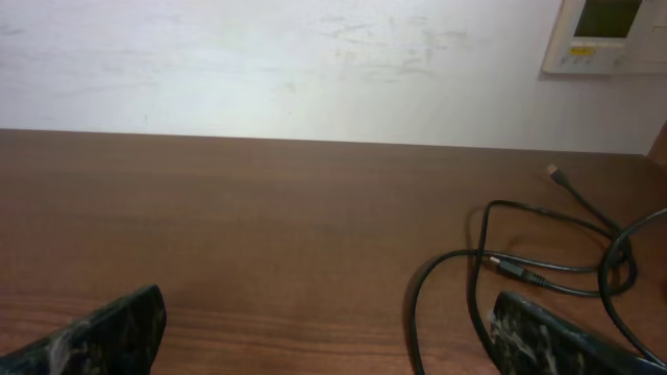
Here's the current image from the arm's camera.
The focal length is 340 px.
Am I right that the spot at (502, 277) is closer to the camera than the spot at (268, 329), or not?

no

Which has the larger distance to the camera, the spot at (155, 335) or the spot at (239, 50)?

spot at (239, 50)

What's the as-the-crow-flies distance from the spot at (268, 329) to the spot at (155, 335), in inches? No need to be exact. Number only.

8

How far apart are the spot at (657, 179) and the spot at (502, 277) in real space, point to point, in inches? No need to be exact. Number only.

17

